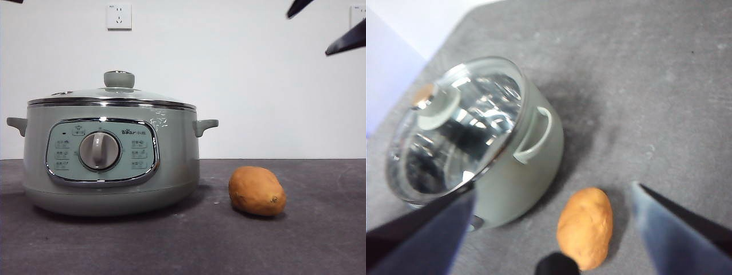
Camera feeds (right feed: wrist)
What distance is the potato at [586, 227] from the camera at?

0.292 meters

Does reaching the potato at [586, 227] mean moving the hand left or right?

right

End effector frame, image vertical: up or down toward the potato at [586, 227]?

down

